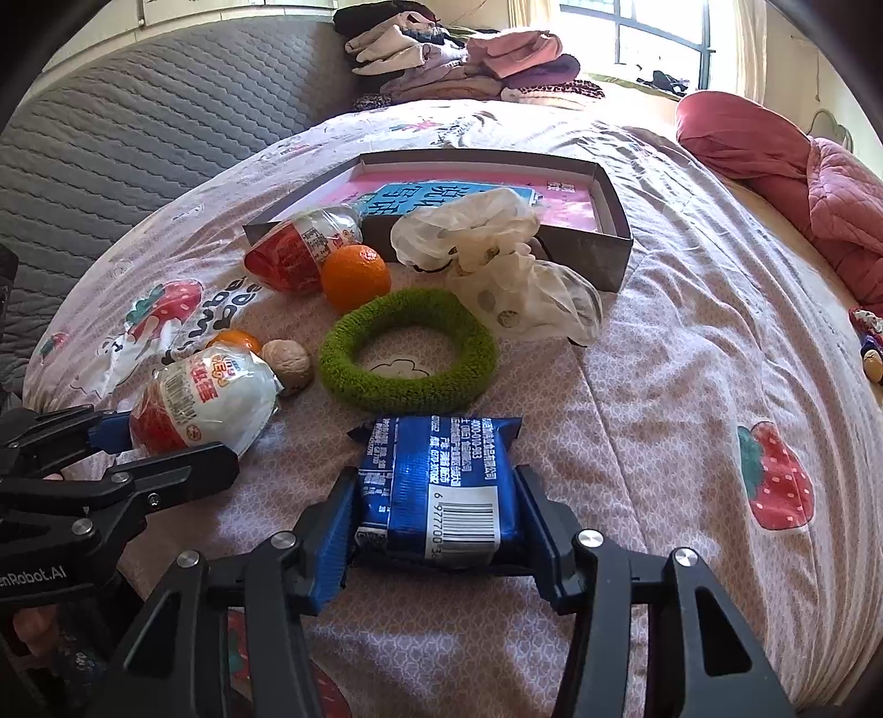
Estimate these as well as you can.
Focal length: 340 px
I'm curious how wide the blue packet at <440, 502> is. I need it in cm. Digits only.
4.8
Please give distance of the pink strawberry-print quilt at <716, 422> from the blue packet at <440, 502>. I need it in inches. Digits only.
5.3
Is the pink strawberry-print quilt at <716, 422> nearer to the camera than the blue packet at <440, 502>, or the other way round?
blue packet
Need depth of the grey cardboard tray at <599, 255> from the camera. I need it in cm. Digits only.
17.5
